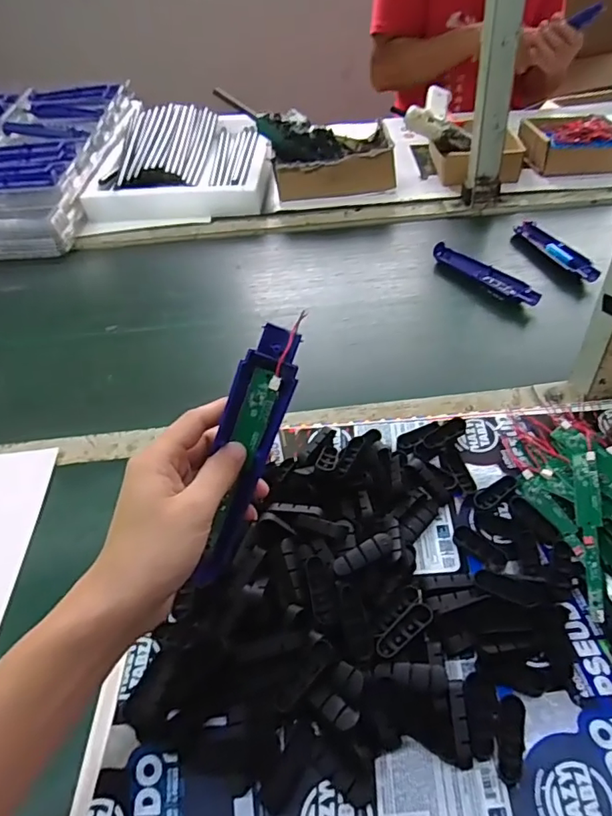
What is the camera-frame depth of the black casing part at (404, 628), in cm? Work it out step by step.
Opposite edges: (377, 654), (429, 607)
True size across the view ≈ 4.9 cm
Size in pixels = √((429 - 377)² + (654 - 607)²) = 70 px
Focal length ≈ 520 px
Depth = focal length · true size / size in pixels = 520 · 4.9 / 70 = 36.4 cm
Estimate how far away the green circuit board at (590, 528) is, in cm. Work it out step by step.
Opposite edges: (584, 453), (596, 627)
True size across the view ≈ 13.9 cm
Size in pixels = √((596 - 584)² + (627 - 453)²) = 174 px
Depth = focal length · true size / size in pixels = 520 · 13.9 / 174 = 41.5 cm
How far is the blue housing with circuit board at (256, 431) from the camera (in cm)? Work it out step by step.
Opposite edges: (299, 315), (199, 587)
True size across the view ≈ 19.6 cm
Size in pixels = √((299 - 199)² + (587 - 315)²) = 290 px
Depth = focal length · true size / size in pixels = 520 · 19.6 / 290 = 35.1 cm
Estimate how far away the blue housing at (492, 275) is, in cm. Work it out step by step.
Opposite edges: (433, 251), (538, 302)
True size across the view ≈ 16.4 cm
Size in pixels = √((538 - 433)² + (302 - 251)²) = 117 px
Depth = focal length · true size / size in pixels = 520 · 16.4 / 117 = 72.9 cm
